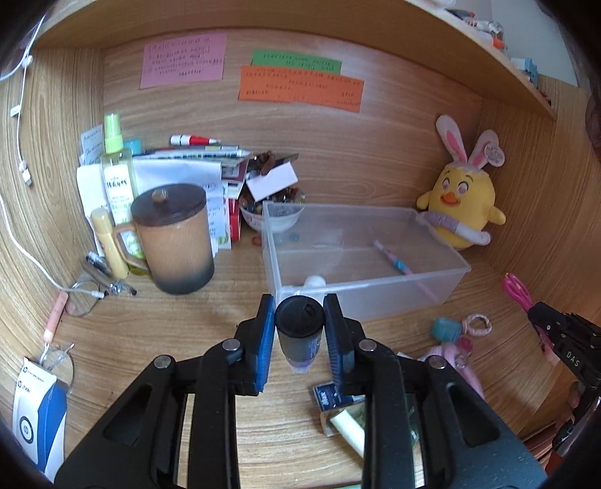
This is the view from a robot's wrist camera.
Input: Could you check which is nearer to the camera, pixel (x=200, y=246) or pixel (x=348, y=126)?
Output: pixel (x=200, y=246)
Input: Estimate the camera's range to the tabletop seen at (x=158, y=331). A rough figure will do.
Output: ~208 mm
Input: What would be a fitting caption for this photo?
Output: A robotic gripper holds a small container with a dark top over a cluttered wooden desk.
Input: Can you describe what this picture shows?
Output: Black gripper jaws hold a small dark-topped container above a wooden desk with a clear plastic bin, a brown mug-like vessel with a lid, a spray bottle, paper notes on the back panel and a yellow plush toy with bunny ears.
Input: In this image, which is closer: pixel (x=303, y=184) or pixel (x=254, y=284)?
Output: pixel (x=254, y=284)
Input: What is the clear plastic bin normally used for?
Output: It is normally used for storing and organizing small items.
